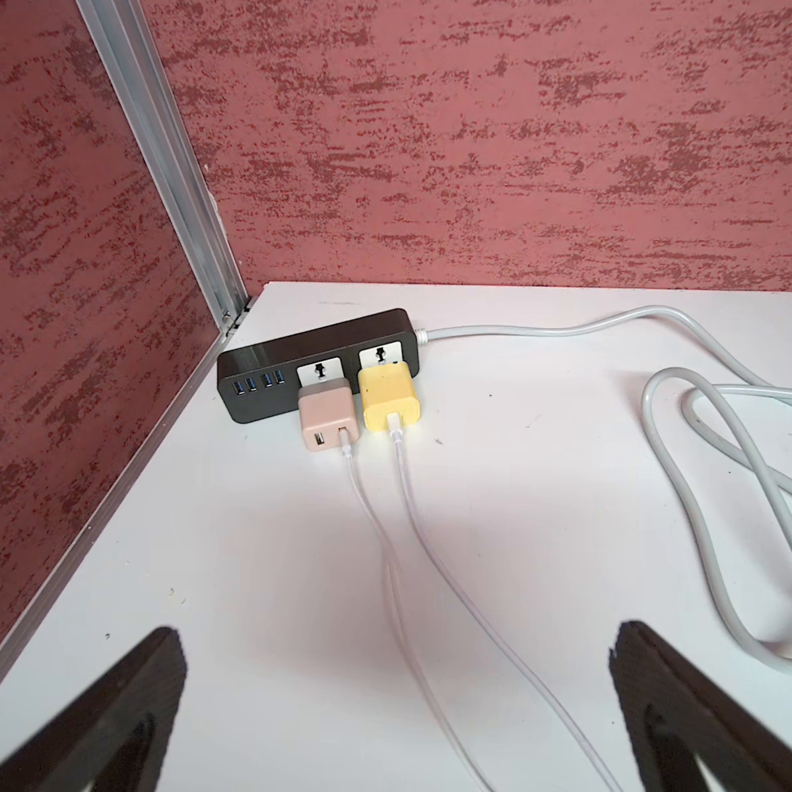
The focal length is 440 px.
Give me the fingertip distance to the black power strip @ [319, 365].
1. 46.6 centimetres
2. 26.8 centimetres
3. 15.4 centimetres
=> 2. 26.8 centimetres
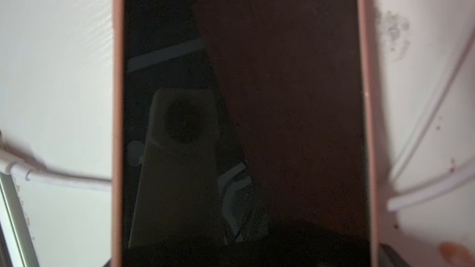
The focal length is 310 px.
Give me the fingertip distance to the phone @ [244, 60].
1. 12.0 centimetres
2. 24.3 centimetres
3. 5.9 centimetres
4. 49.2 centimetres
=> 3. 5.9 centimetres
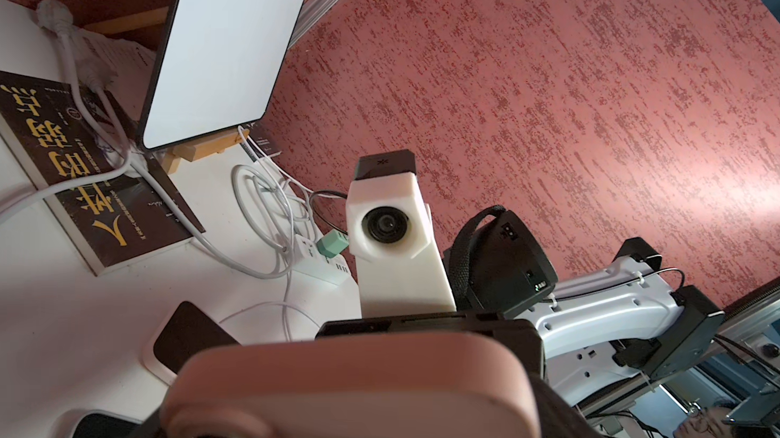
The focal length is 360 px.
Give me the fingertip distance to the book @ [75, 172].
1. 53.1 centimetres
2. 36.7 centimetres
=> 2. 36.7 centimetres
